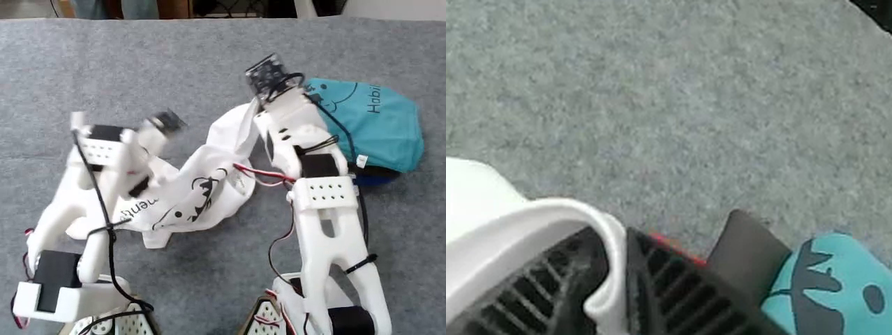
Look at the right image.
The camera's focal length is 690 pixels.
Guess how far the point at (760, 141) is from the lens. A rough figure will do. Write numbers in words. Thirty-three centimetres
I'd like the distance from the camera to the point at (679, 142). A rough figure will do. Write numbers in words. Thirty-one centimetres
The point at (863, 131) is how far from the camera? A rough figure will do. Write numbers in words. Thirty-seven centimetres
